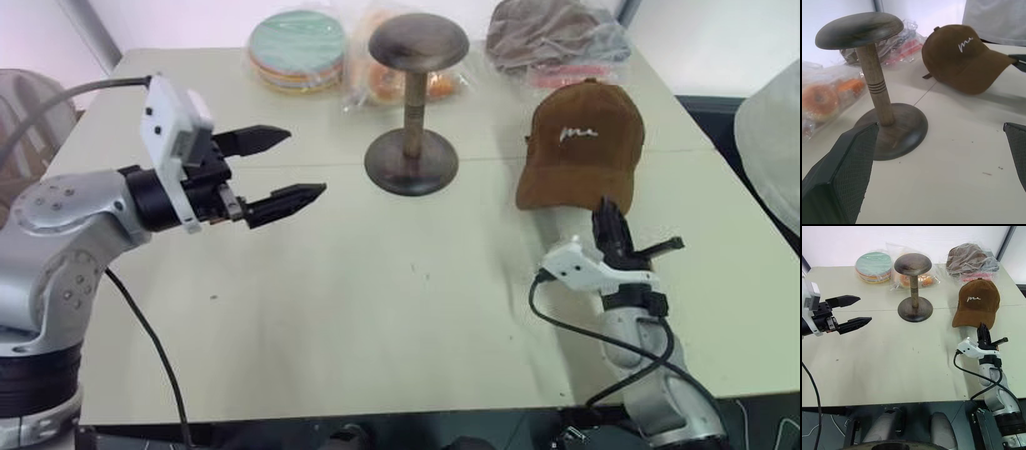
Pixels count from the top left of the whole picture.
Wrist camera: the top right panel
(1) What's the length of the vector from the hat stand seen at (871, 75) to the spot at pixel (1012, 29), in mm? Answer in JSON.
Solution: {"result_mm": 675}
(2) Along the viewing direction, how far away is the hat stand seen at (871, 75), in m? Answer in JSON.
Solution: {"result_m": 0.292}
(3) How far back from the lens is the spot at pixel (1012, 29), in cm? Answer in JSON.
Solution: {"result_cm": 70.4}
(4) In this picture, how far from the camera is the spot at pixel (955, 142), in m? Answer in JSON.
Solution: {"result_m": 0.328}
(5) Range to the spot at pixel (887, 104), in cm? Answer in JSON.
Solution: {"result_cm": 33.8}
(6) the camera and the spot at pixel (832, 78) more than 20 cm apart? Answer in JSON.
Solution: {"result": true}
